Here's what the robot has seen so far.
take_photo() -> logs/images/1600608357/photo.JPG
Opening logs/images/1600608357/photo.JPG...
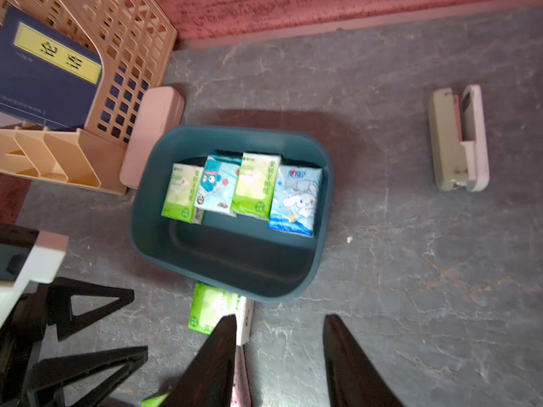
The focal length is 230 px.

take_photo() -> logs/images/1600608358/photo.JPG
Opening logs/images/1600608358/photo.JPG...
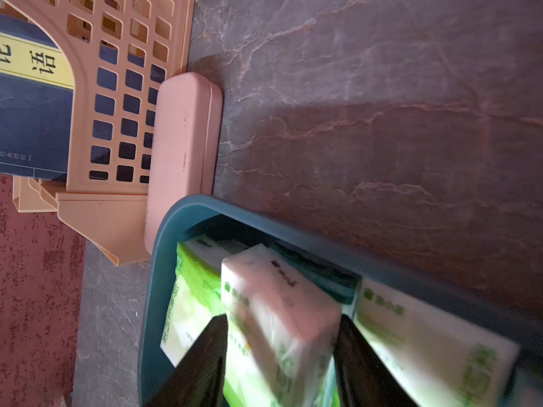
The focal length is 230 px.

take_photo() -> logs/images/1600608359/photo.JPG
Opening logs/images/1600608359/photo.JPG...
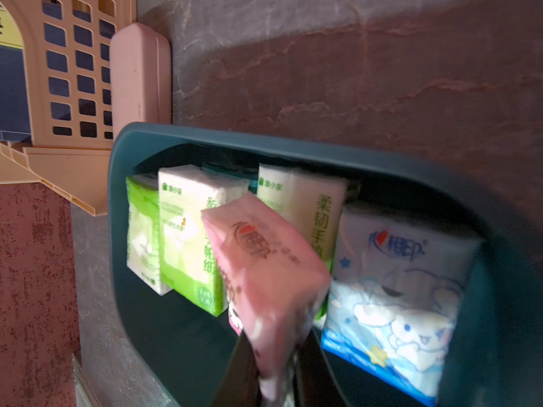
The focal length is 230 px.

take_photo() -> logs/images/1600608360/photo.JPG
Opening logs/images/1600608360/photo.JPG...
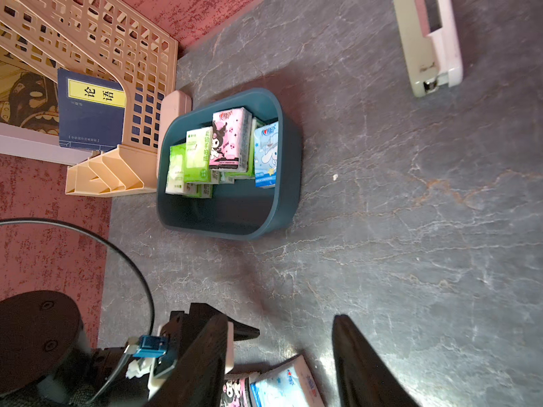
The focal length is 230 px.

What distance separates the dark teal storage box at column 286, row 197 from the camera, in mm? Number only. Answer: 248
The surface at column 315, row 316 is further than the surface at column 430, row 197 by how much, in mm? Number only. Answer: 58
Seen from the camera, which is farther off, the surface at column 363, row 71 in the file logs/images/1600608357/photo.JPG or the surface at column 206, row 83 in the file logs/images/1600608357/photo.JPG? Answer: surface at column 206, row 83 in the file logs/images/1600608357/photo.JPG
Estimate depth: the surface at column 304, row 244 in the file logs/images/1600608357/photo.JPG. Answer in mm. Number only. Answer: 274
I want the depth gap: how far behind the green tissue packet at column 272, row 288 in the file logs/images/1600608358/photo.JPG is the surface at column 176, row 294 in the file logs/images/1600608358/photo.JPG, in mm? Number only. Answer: 49
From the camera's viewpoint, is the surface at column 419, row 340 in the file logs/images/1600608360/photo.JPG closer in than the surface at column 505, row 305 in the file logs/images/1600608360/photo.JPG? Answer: Nope.
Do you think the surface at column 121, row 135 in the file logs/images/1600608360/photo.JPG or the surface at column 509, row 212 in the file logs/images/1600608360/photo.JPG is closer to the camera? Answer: surface at column 509, row 212 in the file logs/images/1600608360/photo.JPG
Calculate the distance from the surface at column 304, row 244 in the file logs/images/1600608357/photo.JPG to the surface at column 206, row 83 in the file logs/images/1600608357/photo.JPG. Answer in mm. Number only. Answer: 307
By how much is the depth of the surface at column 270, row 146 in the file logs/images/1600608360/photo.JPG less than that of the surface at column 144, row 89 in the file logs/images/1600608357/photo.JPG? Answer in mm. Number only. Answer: 120
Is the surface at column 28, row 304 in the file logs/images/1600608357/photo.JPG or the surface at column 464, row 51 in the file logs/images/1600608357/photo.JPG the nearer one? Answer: surface at column 28, row 304 in the file logs/images/1600608357/photo.JPG
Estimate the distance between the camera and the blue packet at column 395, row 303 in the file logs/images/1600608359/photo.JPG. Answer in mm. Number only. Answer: 97
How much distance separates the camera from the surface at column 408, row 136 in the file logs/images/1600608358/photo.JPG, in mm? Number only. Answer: 119
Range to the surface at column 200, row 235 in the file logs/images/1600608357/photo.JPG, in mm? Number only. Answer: 325
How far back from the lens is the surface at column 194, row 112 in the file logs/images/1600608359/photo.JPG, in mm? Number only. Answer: 211
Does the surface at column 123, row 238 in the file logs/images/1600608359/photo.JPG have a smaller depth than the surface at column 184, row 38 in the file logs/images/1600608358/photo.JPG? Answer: Yep.
